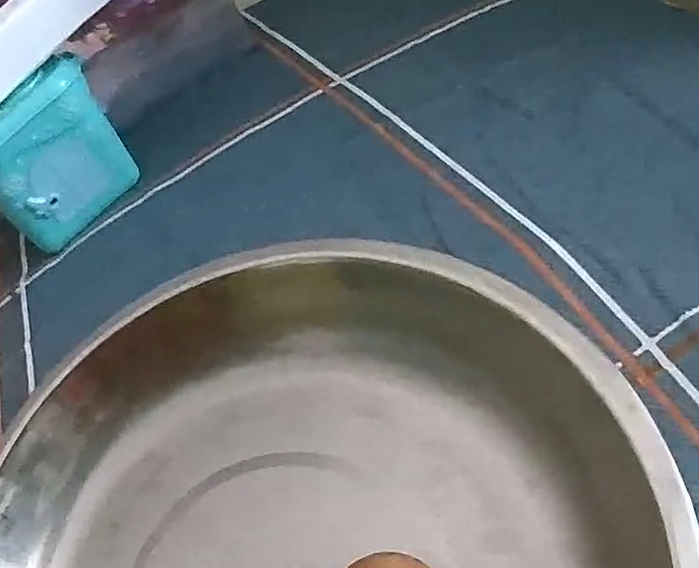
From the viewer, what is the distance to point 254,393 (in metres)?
0.206

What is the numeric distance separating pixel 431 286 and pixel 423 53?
188 mm

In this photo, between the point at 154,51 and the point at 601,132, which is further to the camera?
the point at 154,51

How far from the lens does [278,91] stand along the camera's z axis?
13.08 inches

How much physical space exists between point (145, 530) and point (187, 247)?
12.6cm

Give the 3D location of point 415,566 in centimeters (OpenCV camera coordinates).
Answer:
(1.2, 5.3, 10.8)

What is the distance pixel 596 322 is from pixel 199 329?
13.2cm

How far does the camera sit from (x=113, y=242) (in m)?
0.291

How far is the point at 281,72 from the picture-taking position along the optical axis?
0.347 meters

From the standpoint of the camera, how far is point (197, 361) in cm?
21.1

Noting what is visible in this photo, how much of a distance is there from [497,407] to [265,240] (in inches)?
5.00

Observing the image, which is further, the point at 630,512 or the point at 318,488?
the point at 318,488

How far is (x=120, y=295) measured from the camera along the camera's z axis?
26.3 cm

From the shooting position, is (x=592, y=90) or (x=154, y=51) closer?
(x=592, y=90)

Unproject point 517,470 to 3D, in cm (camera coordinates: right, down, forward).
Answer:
(4.6, 5.0, 16.0)

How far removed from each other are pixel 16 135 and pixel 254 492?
207mm

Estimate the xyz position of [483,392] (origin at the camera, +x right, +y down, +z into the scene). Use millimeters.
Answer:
(38, 30, 171)

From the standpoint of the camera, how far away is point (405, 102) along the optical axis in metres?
0.290

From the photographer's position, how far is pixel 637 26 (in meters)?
0.291

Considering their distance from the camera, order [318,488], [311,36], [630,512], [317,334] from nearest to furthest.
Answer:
[630,512]
[318,488]
[317,334]
[311,36]

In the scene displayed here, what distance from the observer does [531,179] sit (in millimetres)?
234

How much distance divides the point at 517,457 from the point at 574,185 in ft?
0.378

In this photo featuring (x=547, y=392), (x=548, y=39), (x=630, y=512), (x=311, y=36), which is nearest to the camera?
(x=630, y=512)
